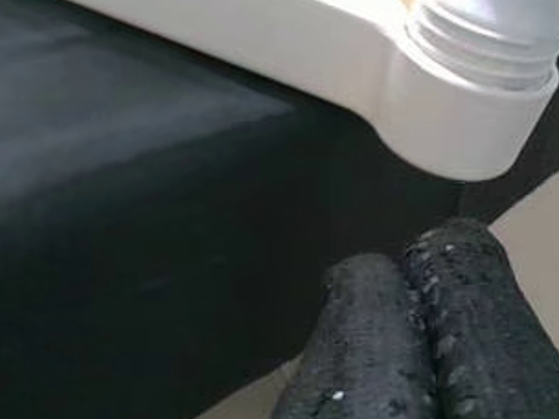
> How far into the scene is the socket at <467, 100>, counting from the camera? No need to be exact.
Maybe 26 centimeters.
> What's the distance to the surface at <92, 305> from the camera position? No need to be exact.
It's 24 centimeters away.
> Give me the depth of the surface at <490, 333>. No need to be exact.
7 centimeters.
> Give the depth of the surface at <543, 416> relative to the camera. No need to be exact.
6 centimeters from the camera.
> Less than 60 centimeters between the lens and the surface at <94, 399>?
Yes
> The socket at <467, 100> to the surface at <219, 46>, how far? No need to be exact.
The distance is about 10 centimeters.
